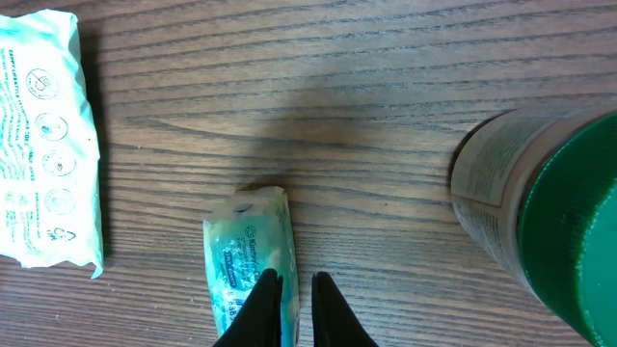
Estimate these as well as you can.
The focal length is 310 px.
Question: What depth does the camera see the little blue-green tube at 245,260 at? In inches, please.
Answer: 4.3 inches

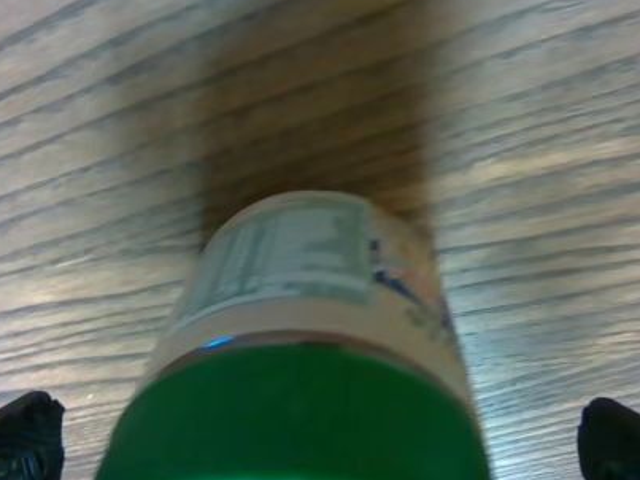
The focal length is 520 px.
Question: What depth does the camera see point 569,394 at? In inches, please.
Answer: 6.4 inches

